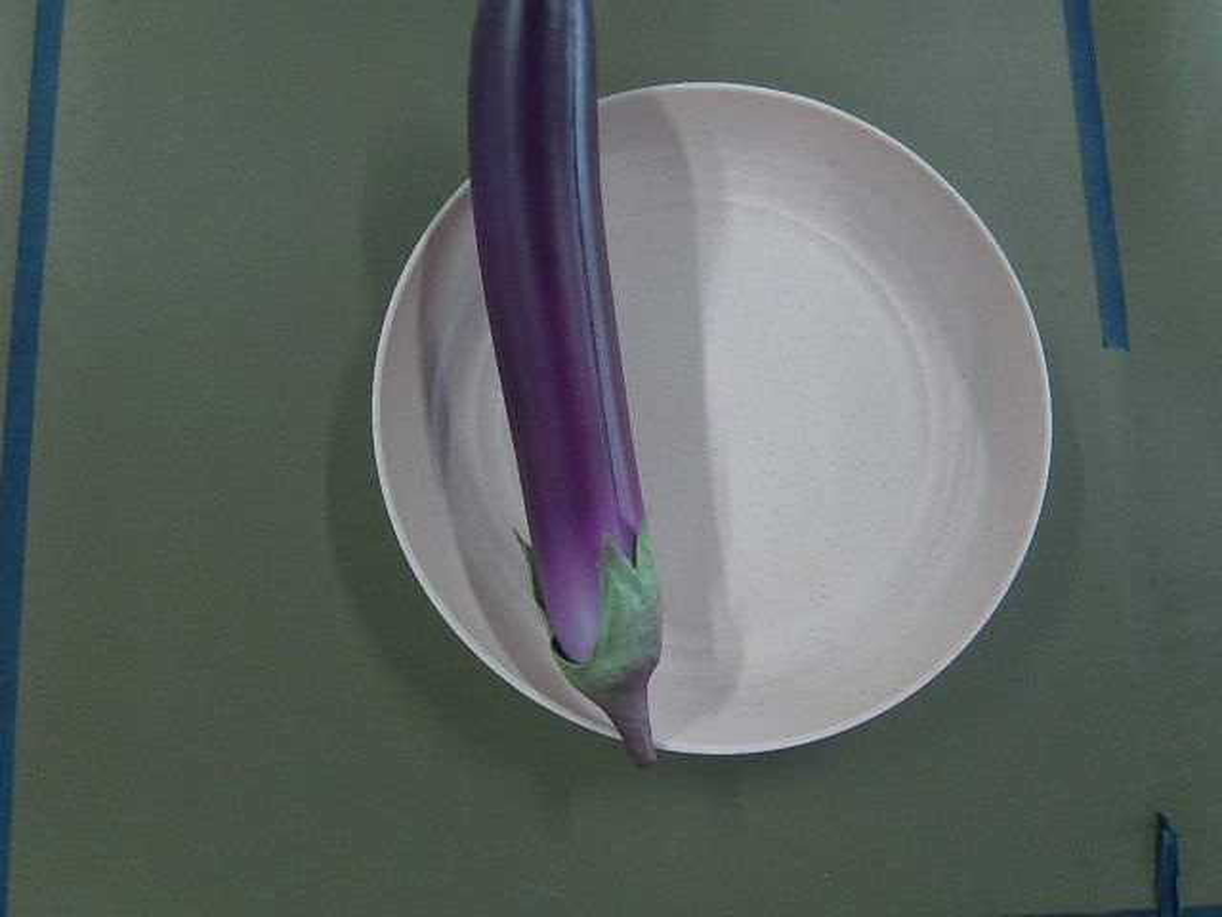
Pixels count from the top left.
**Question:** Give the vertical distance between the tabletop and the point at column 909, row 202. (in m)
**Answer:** 0.021

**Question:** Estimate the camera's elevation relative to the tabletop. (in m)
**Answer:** 0.318

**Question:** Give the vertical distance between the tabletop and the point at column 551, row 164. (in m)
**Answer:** 0.064

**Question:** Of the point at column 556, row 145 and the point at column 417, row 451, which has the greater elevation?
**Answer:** point at column 556, row 145

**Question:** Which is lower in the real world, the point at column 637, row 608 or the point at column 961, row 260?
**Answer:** point at column 961, row 260

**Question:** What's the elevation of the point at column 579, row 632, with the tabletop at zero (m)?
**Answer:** 0.048

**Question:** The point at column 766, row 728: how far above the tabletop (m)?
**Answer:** 0.027

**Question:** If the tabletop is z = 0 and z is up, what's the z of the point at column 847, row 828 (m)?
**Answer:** 0.000

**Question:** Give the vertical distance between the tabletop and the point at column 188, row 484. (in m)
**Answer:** 0.000

